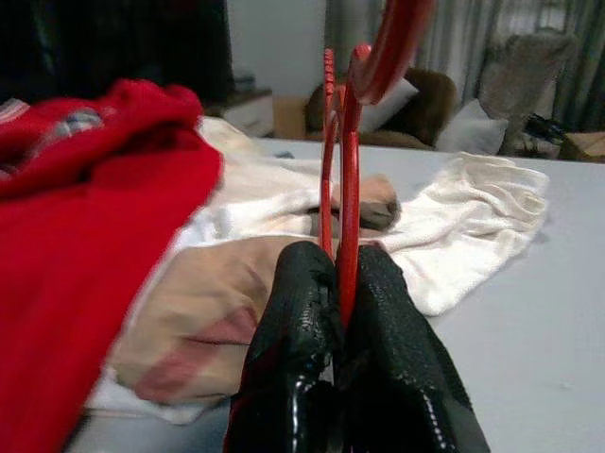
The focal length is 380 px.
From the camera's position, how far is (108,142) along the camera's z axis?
0.333m

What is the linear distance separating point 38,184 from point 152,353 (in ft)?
0.768

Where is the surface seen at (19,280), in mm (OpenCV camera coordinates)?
(-168, 34, 229)

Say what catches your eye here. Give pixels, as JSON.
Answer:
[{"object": "hanger", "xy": [347, 189]}]

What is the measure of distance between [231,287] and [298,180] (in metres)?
0.245

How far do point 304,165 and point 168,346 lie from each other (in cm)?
32.5

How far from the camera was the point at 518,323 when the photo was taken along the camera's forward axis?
0.272 metres

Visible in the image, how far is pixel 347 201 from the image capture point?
8.0 centimetres

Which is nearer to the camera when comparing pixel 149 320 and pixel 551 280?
pixel 149 320

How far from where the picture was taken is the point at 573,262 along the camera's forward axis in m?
0.340

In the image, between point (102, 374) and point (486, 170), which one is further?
point (486, 170)

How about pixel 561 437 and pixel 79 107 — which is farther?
pixel 79 107

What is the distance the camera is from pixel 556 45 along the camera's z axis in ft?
3.491

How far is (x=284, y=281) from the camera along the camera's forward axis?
0.245 ft

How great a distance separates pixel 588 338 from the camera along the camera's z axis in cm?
25.7

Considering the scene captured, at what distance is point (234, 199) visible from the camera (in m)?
0.330

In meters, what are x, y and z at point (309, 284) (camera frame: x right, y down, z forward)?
(0.002, 0.011, 0.072)

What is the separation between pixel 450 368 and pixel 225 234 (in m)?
0.203
